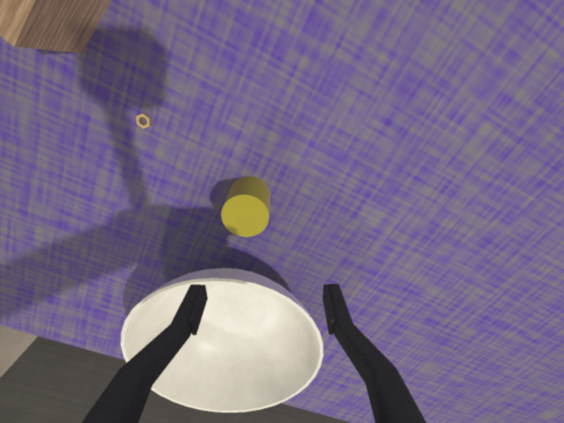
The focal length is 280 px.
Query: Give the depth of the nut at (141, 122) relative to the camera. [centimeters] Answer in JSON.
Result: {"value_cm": 21.3}
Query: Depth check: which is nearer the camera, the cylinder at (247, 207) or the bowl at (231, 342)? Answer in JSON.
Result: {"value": "cylinder"}
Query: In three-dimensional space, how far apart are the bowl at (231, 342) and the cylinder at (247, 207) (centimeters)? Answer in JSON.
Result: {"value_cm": 19.5}
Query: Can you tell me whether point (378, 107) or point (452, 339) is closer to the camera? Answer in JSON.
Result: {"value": "point (378, 107)"}
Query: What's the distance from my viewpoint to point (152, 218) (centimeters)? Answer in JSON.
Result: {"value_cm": 25.2}
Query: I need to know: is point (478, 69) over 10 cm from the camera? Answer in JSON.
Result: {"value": true}
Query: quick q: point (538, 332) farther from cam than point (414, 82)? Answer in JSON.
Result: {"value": true}
